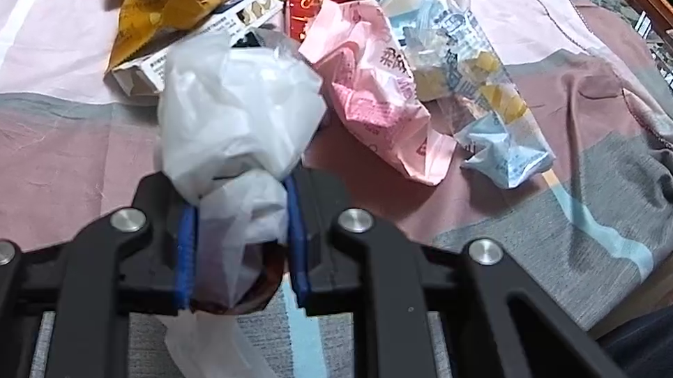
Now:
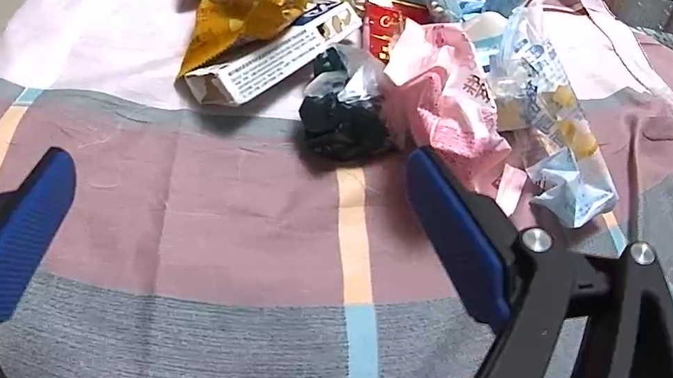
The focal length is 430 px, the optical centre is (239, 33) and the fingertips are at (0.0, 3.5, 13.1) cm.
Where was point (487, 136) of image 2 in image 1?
[402, 105]
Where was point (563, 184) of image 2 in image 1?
[491, 146]
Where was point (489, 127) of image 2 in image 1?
[407, 96]
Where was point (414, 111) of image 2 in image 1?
[331, 87]
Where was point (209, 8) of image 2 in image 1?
[132, 3]
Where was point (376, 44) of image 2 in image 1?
[296, 25]
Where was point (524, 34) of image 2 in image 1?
[444, 5]
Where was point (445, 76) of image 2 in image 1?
[359, 50]
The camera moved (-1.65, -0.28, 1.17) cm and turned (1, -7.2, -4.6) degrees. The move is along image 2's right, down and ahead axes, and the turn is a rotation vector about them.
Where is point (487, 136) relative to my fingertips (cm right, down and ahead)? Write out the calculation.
Same point in image 1: (402, 105)
Lens distortion: too large to triangulate
Estimated depth ≈ 18.0 cm
Right of the camera ≈ 12.1 cm
Down from the camera ≈ 5.0 cm
From the fingertips = (right, down, depth) − fingertips = (12.1, 5.0, 18.0) − (0.0, 3.5, 13.1) = (12.1, 1.5, 4.9) cm
Between the fingers? no
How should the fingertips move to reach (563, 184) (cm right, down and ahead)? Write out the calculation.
Same point in image 1: (491, 146)
Lens distortion: too large to triangulate
Estimated depth ≈ 17.5 cm
Right of the camera ≈ 17.9 cm
Down from the camera ≈ 8.3 cm
From the fingertips = (right, down, depth) − fingertips = (17.9, 8.3, 17.5) − (0.0, 3.5, 13.1) = (17.9, 4.8, 4.4) cm
Between the fingers? no
